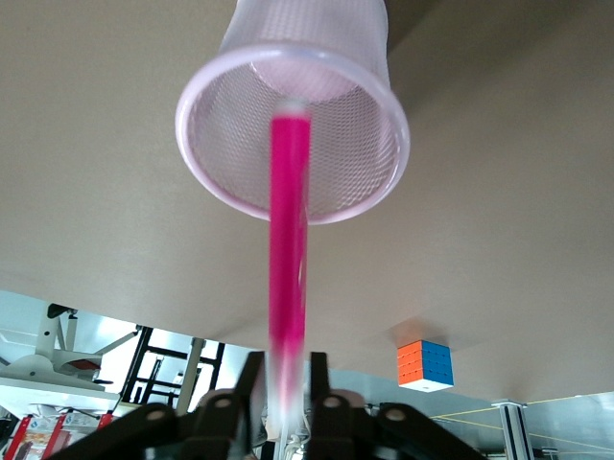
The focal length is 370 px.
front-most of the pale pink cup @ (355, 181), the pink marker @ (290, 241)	The pink marker
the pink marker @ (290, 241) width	1.3 cm
